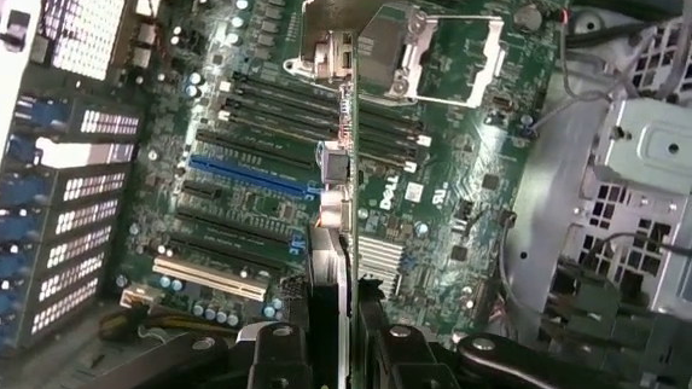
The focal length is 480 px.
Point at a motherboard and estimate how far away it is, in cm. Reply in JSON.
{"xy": [452, 62], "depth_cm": 35.6}
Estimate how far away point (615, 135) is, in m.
0.275
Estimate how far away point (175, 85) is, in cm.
36.1
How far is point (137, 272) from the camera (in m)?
0.367
